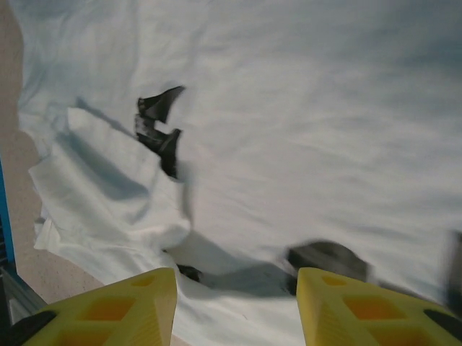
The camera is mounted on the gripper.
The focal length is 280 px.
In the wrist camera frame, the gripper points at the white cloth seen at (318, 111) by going up.
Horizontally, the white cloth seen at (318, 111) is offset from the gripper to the right.
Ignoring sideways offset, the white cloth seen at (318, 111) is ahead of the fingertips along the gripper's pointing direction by 9.1 cm.
